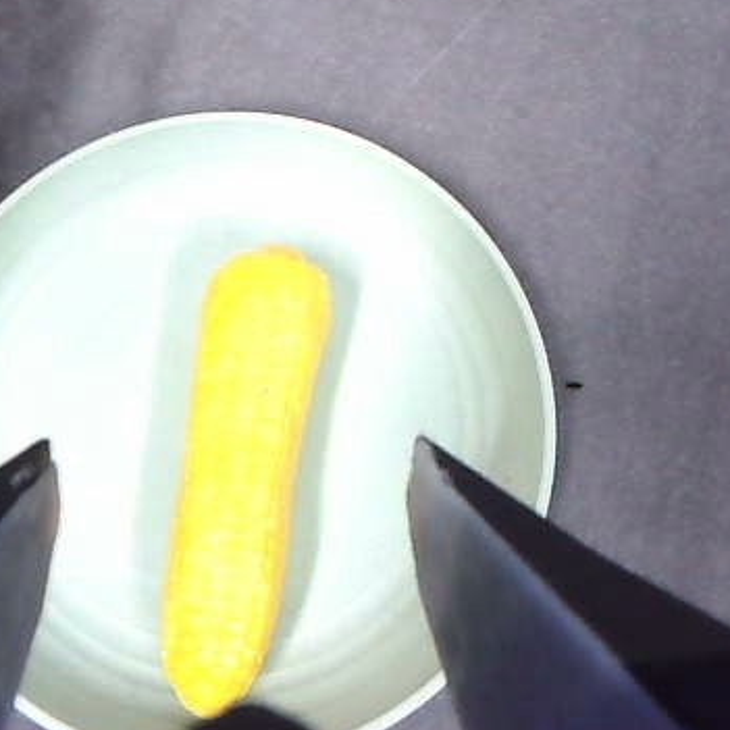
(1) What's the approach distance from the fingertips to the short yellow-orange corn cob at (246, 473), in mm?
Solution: The forward distance from the fingertips along the gripper's axis to the short yellow-orange corn cob at (246, 473) is 111 millimeters.
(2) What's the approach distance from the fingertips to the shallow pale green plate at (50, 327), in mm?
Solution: The forward distance from the fingertips along the gripper's axis to the shallow pale green plate at (50, 327) is 176 millimeters.
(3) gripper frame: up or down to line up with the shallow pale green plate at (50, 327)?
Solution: For pointing at the shallow pale green plate at (50, 327), the required vertical shift in the gripper's own frame is down.
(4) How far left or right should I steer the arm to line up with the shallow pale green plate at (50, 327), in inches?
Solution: With respect to the gripper tips, the lateral displacement of the shallow pale green plate at (50, 327) is 2.4 inches left.
